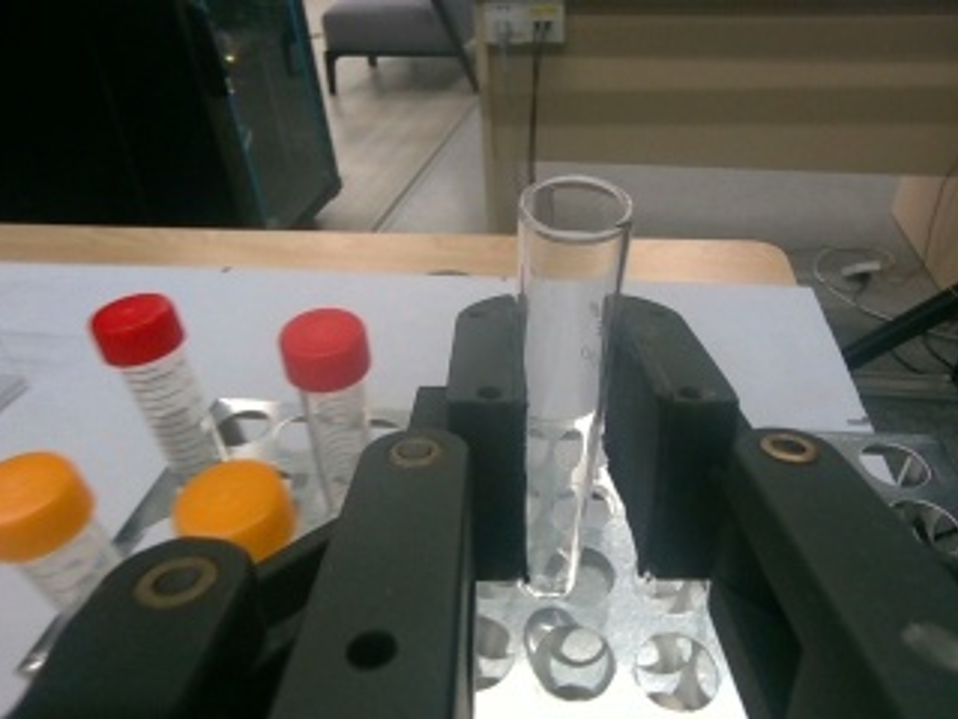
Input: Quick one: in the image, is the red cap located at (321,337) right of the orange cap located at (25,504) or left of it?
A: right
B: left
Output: A
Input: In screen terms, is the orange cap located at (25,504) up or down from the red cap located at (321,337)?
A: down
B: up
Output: A
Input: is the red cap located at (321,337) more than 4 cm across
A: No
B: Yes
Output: A
